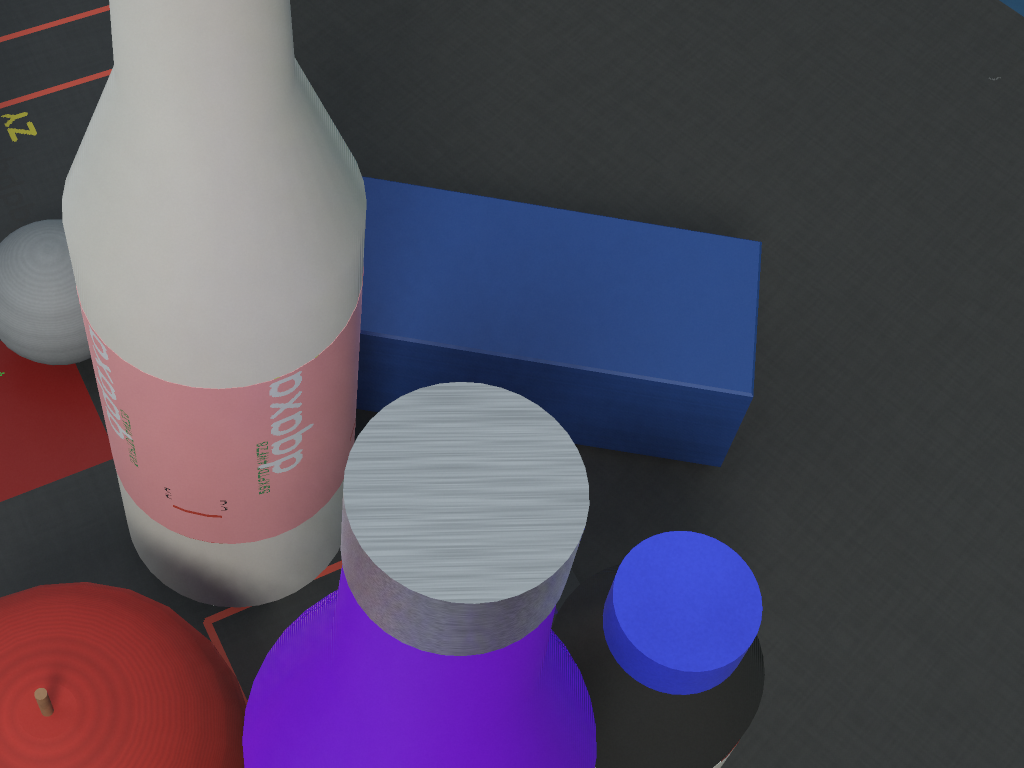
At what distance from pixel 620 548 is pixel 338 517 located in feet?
0.27

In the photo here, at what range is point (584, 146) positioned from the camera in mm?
529

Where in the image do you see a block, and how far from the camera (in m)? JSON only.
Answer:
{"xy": [561, 316], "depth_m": 0.442}

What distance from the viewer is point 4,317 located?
439 millimetres

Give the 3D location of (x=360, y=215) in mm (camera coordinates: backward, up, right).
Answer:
(-331, 34, -30)

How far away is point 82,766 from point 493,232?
7.32 inches

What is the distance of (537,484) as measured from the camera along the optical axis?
20.3 centimetres

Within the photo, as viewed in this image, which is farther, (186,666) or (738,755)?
(738,755)

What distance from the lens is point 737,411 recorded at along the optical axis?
0.44m

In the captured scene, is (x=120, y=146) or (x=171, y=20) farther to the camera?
(x=120, y=146)

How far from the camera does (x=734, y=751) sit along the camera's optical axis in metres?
0.43

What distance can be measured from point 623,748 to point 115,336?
0.13 metres

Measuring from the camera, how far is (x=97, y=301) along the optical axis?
32.5 cm

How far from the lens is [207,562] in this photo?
41.2 cm

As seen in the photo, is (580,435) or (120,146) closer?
(120,146)

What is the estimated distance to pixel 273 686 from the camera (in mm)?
269

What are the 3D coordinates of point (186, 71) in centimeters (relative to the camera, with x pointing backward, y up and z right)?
(-27.6, 5.2, -5.4)

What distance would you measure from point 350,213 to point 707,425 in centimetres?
15.9
